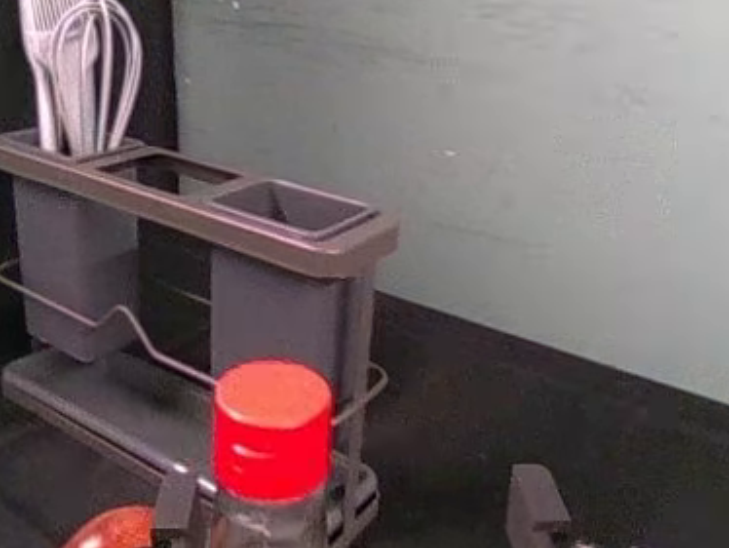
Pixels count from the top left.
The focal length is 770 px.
(1) Can you tell me which is farther away, the spot at (63, 521) or the spot at (548, 209)?
Solution: The spot at (548, 209)
(2) The spot at (186, 258) vs the spot at (297, 418): is the first one nearer the camera?
Solution: No
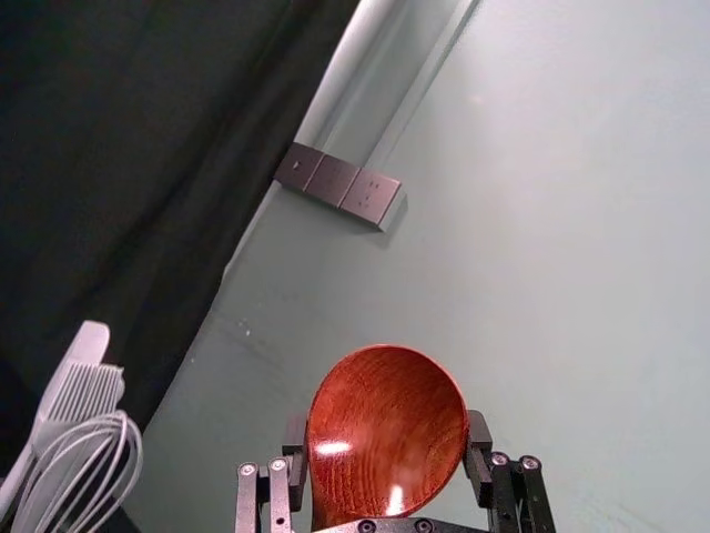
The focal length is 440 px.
(3) Can you tell me which is farther away, the spot at (615, 330) or the spot at (436, 37)?
Solution: The spot at (436, 37)
